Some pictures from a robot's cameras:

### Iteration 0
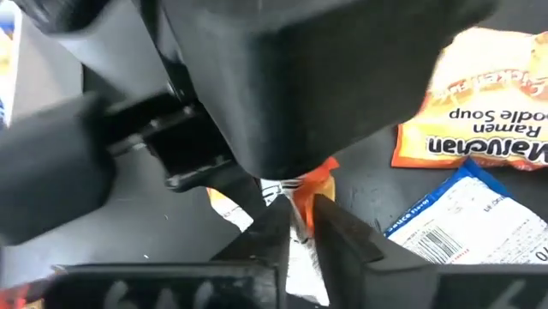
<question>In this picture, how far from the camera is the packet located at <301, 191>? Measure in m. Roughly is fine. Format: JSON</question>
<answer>{"result_m": 0.10}</answer>
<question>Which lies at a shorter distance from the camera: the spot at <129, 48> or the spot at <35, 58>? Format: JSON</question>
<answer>{"result": "spot at <35, 58>"}</answer>
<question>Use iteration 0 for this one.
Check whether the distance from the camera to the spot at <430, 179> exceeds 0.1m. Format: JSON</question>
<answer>{"result": true}</answer>
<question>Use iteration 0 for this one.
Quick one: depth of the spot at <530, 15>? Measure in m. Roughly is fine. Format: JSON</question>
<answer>{"result_m": 0.24}</answer>

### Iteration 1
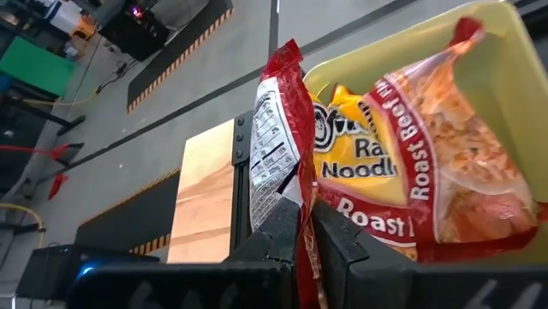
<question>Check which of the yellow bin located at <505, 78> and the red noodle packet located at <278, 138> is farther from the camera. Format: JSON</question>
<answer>{"result": "yellow bin"}</answer>
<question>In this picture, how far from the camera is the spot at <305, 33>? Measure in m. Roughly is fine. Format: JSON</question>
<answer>{"result_m": 1.65}</answer>
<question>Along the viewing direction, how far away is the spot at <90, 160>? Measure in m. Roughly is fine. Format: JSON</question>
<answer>{"result_m": 2.71}</answer>
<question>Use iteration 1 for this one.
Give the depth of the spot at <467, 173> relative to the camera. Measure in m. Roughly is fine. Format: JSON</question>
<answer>{"result_m": 0.13}</answer>
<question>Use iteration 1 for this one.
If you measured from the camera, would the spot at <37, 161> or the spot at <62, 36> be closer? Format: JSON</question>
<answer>{"result": "spot at <37, 161>"}</answer>
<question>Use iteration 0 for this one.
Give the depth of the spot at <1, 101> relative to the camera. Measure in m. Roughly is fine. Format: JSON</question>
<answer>{"result_m": 0.24}</answer>
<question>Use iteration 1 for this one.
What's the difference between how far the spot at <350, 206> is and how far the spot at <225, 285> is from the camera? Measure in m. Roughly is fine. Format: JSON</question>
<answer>{"result_m": 0.09}</answer>
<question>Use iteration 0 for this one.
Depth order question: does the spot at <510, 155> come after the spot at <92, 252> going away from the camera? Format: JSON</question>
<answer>{"result": false}</answer>
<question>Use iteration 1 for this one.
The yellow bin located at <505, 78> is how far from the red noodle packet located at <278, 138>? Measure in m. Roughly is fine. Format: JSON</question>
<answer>{"result_m": 0.14}</answer>
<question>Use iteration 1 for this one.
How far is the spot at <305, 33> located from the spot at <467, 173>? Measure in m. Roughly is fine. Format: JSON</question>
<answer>{"result_m": 1.70}</answer>
